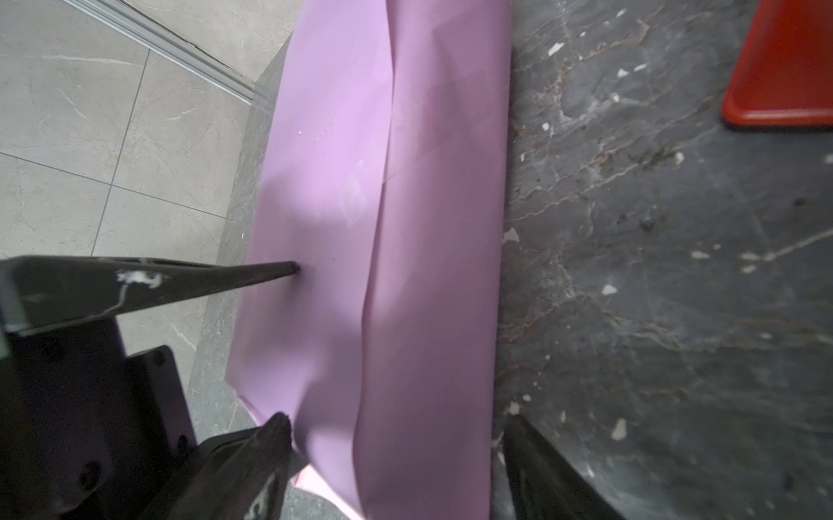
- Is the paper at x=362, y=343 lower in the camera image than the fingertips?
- No.
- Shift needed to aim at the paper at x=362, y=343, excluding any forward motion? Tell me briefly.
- About 10 millimeters to the left and 26 millimeters up.
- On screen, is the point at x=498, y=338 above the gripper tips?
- Yes.
